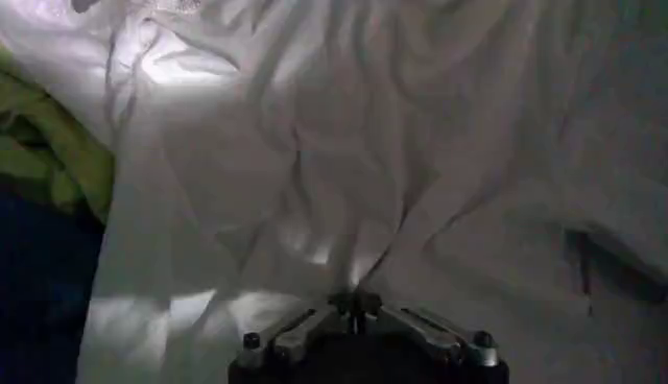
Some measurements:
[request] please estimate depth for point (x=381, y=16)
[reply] 0.174 m
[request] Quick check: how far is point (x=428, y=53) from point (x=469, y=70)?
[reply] 0.022 m
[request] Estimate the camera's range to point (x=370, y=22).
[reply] 0.174 m
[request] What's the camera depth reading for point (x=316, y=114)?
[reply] 0.179 m
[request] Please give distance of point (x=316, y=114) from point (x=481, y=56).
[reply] 0.087 m
